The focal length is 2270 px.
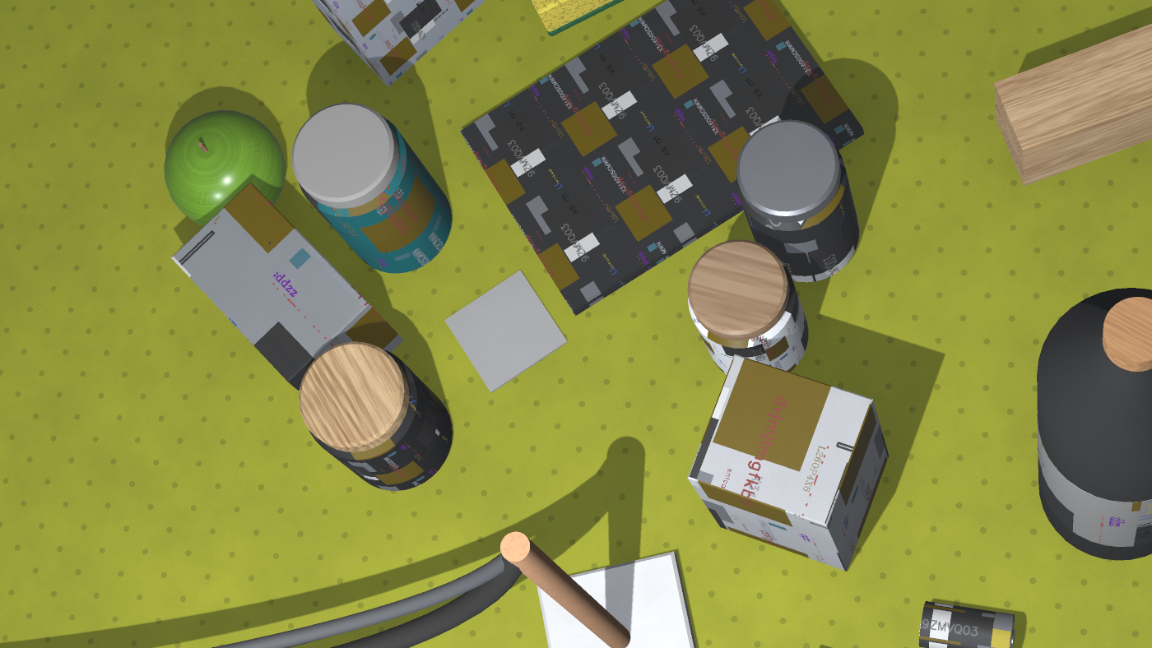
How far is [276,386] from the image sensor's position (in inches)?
55.56

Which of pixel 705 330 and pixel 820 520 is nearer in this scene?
pixel 820 520

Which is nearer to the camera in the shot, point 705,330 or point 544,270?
point 705,330

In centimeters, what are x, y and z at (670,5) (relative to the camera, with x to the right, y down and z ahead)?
(5.9, -19.9, 142.2)

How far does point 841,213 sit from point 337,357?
29.7 centimetres

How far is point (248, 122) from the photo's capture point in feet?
4.613

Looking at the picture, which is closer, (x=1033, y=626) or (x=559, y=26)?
(x=1033, y=626)

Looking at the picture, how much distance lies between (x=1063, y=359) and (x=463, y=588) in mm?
306

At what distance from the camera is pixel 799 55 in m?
1.396

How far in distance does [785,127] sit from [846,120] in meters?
0.122

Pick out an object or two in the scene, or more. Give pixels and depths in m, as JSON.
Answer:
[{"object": "battery", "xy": [964, 627], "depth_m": 1.261}, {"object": "book", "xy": [648, 137], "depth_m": 1.400}]

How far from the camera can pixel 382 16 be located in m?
1.387

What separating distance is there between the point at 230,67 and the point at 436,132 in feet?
0.493

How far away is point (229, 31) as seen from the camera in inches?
58.66

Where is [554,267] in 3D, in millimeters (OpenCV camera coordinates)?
(-13, -34, 1387)

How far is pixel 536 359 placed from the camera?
138.1cm

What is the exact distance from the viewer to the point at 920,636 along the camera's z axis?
1268 mm

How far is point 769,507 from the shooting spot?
1.200m
